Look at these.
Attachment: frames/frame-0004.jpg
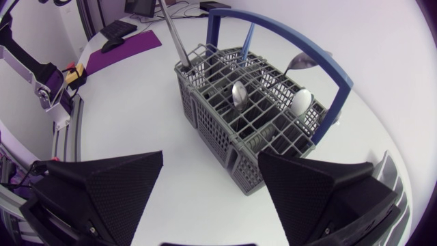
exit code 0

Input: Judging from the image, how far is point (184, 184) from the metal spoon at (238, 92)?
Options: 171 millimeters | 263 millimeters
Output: 171 millimeters
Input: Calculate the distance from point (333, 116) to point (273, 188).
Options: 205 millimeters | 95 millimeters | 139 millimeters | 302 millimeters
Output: 95 millimeters
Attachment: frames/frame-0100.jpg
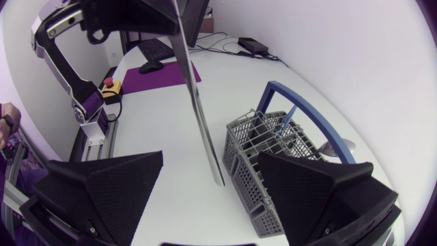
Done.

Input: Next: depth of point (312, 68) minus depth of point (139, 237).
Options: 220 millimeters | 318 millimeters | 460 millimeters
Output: 460 millimeters
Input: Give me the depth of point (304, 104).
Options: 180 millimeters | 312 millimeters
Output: 180 millimeters
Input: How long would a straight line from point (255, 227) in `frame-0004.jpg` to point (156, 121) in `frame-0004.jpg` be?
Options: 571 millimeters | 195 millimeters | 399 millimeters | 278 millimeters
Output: 278 millimeters
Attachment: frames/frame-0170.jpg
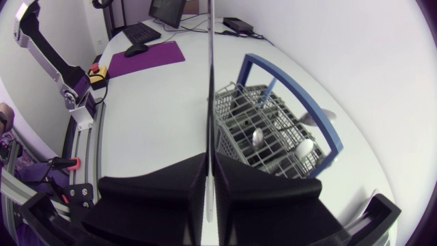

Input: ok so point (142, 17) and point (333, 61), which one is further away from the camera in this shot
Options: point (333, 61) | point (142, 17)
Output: point (142, 17)
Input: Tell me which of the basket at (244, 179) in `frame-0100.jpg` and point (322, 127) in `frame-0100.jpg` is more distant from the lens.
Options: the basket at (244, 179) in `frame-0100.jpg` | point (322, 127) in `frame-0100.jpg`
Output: the basket at (244, 179) in `frame-0100.jpg`
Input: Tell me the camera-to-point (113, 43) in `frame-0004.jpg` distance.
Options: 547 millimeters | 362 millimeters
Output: 547 millimeters
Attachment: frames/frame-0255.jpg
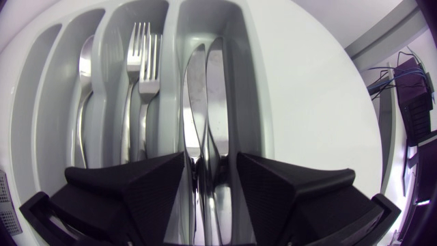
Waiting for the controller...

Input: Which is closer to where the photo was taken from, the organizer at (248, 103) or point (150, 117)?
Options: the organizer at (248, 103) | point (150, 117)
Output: the organizer at (248, 103)
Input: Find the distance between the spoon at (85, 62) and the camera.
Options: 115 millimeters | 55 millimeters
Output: 115 millimeters
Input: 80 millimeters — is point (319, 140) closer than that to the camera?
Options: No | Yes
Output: No
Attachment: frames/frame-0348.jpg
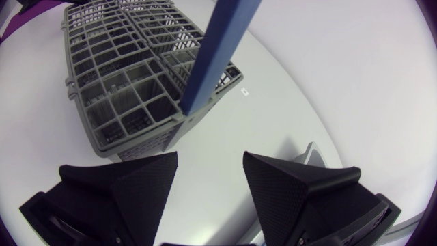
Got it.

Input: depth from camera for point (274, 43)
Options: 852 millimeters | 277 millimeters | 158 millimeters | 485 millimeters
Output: 485 millimeters
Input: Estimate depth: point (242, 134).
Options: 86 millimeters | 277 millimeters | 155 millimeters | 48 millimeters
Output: 277 millimeters
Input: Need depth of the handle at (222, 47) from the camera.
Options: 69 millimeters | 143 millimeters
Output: 69 millimeters
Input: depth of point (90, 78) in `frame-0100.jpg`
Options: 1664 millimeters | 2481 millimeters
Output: 1664 millimeters
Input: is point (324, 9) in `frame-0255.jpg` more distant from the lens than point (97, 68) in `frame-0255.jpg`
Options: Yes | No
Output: Yes
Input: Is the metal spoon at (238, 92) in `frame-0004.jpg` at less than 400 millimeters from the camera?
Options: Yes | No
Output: Yes
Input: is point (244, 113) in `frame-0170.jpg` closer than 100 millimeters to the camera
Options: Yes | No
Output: No
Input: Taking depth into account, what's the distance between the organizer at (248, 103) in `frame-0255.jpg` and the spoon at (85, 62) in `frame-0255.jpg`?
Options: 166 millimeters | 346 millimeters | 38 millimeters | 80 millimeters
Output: 166 millimeters
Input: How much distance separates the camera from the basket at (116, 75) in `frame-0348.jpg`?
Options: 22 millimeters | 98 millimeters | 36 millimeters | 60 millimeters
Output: 98 millimeters
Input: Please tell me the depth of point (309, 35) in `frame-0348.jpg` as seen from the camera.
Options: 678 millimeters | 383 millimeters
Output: 383 millimeters
